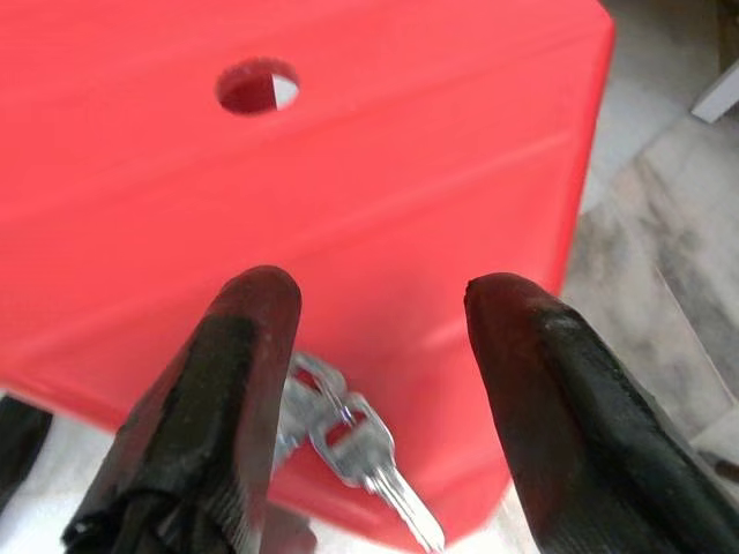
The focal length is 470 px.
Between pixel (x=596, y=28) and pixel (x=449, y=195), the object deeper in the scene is pixel (x=596, y=28).
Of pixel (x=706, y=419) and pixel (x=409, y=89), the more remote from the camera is pixel (x=706, y=419).
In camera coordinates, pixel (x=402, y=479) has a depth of 12cm.
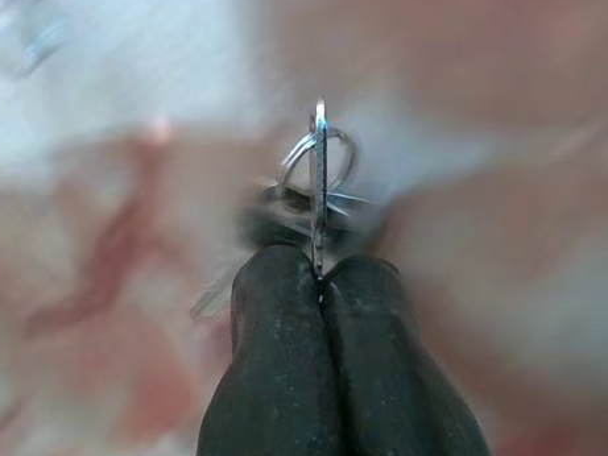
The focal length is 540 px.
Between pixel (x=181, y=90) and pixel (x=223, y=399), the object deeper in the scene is pixel (x=181, y=90).
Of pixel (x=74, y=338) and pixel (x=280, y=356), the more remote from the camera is pixel (x=74, y=338).
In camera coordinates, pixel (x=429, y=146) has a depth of 13cm.
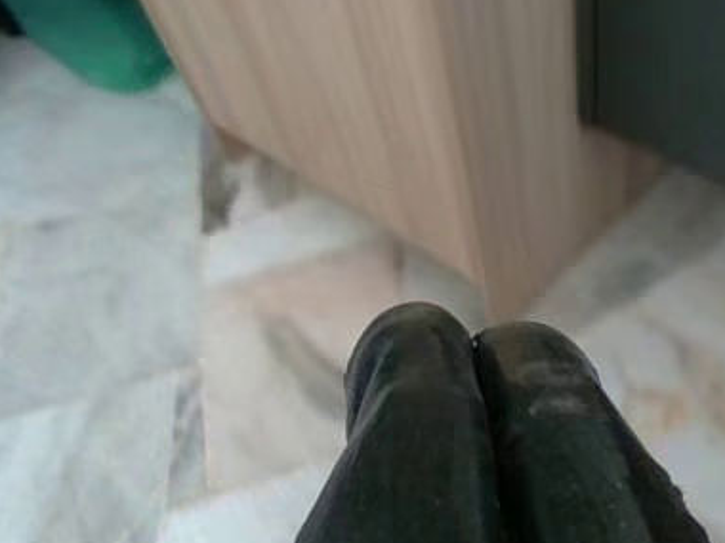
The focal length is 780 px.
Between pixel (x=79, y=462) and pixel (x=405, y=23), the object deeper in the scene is pixel (x=79, y=462).
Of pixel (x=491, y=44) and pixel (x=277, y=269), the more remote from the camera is pixel (x=277, y=269).
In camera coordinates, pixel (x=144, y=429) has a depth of 94cm.
